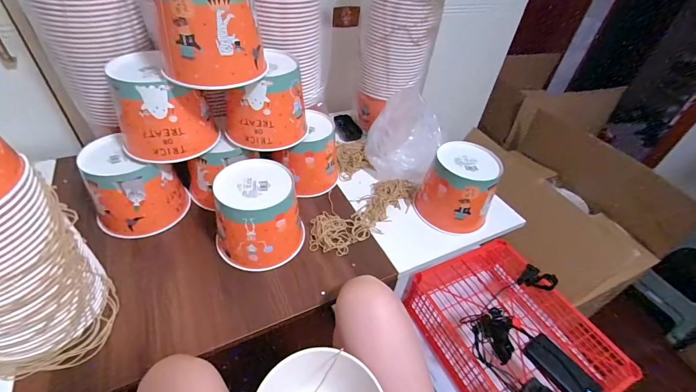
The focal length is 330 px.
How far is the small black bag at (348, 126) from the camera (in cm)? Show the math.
Edge pixels: (335, 131), (362, 131)
Real size ≈ 7.5 cm
Size in pixels = 362 − 335 = 27 px
Distance = focal length × real size ÷ size in pixels = 330 × 7.5 ÷ 27 = 91.7 cm
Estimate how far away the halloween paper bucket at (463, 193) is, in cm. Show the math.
Edge pixels: (481, 145), (440, 230)
Real size ≈ 20.0 cm
Size in pixels = √((481 − 440)² + (230 − 145)²) = 94 px
Distance = focal length × real size ÷ size in pixels = 330 × 20.0 ÷ 94 = 70.2 cm
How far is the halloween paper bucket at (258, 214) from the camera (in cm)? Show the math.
Edge pixels: (258, 158), (258, 271)
Real size ≈ 20.3 cm
Size in pixels = 271 − 158 = 113 px
Distance = focal length × real size ÷ size in pixels = 330 × 20.3 ÷ 113 = 59.3 cm
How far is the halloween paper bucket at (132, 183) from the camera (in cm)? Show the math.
Edge pixels: (116, 133), (154, 235)
Real size ≈ 20.3 cm
Size in pixels = √((154 − 116)² + (235 − 133)²) = 109 px
Distance = focal length × real size ÷ size in pixels = 330 × 20.3 ÷ 109 = 61.5 cm
